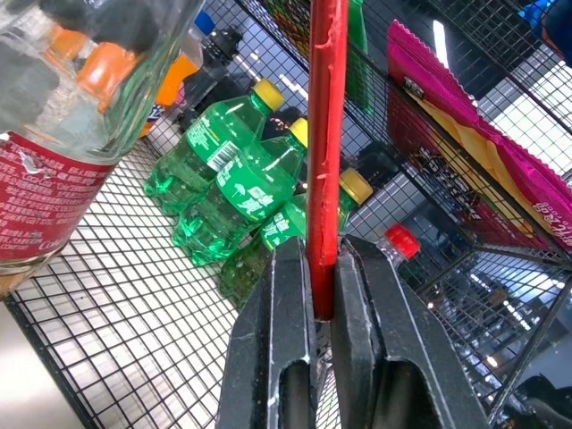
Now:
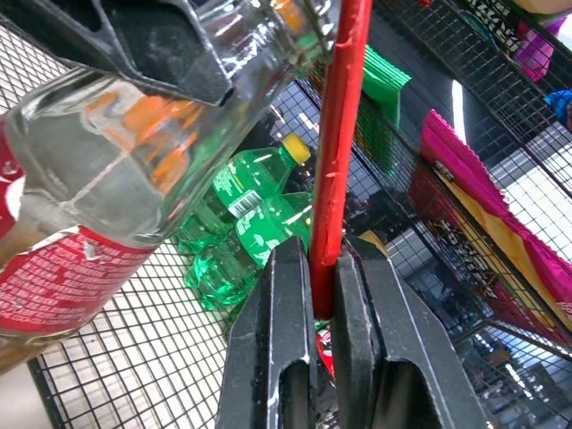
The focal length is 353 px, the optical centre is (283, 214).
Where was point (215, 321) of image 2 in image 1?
[208, 276]
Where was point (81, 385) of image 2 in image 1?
[75, 338]
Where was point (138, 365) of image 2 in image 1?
[133, 317]
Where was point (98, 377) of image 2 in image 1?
[92, 330]
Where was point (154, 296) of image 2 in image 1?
[142, 255]
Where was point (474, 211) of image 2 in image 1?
[447, 125]
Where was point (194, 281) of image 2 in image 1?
[181, 238]
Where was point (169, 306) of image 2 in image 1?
[158, 263]
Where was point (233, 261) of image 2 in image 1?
[218, 215]
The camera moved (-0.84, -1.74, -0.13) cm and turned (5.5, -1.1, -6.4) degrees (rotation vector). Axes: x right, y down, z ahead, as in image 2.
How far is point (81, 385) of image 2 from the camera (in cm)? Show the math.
Match in image 1: (75, 338)
Lens distortion: small
With the camera's turn undone = (75, 338) rotated by (-5.5, 1.1, 6.4) degrees = (62, 351)
Parallax in y = 351 - 385 = -34 px
Pixels from centre = 351 - 214 = 137 px
Depth = (focal length * move down - pixels from centre * move ahead) / parallax = (353 * (-1.74) - 137 * (-0.13)) / (-34) = (-614.22 - (-17.81)) / (-34) = -596.41 / (-34) = 17.5 cm
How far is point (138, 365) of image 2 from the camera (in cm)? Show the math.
Match in image 1: (133, 317)
Lens distortion: small
With the camera's turn undone = (133, 317) rotated by (-5.5, 1.1, 6.4) degrees = (124, 336)
Parallax in y = 336 - 365 = -29 px
Pixels from centre = 336 - 214 = 122 px
Depth = (focal length * move down - pixels from centre * move ahead) / parallax = (353 * (-1.74) - 122 * (-0.13)) / (-29) = (-614.22 - (-15.86)) / (-29) = -598.36 / (-29) = 20.6 cm
